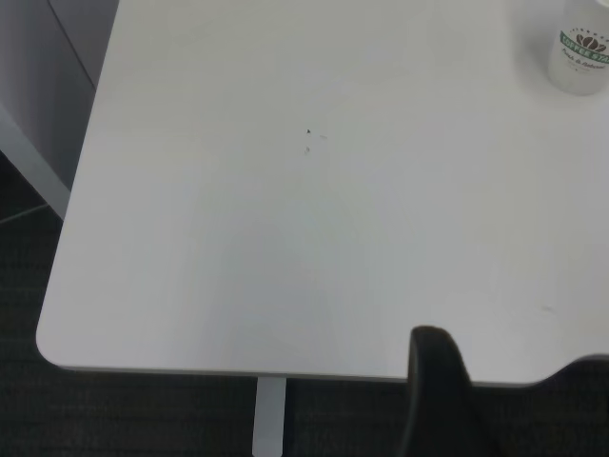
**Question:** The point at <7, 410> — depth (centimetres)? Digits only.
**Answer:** 133.0

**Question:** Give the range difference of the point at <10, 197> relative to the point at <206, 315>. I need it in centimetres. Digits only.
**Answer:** 109.0

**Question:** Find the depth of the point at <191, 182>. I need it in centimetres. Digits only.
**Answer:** 54.9

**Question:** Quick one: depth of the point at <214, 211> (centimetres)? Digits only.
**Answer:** 53.4

